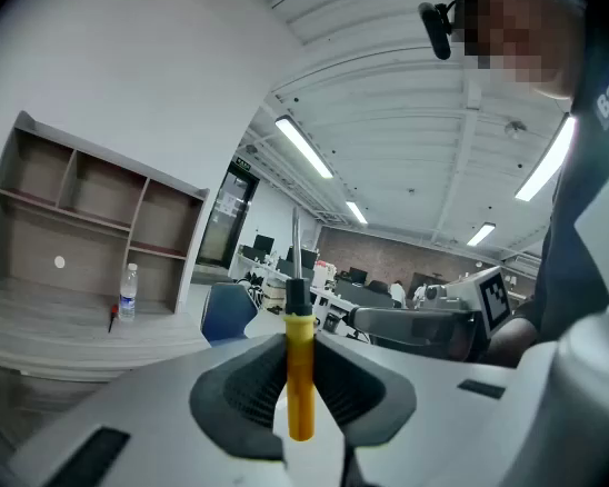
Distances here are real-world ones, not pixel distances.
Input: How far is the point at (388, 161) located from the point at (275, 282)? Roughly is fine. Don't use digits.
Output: two hundred eighty-two centimetres
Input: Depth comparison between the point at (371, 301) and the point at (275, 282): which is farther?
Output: the point at (275, 282)
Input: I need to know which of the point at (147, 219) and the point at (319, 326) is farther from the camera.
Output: the point at (319, 326)
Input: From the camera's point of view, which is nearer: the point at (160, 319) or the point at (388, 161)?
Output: the point at (160, 319)
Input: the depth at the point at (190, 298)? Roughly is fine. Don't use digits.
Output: two hundred twenty-nine centimetres
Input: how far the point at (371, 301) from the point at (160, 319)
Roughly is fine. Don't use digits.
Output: two hundred thirteen centimetres
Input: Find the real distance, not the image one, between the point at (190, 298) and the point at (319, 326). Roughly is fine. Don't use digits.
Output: two hundred twenty-nine centimetres
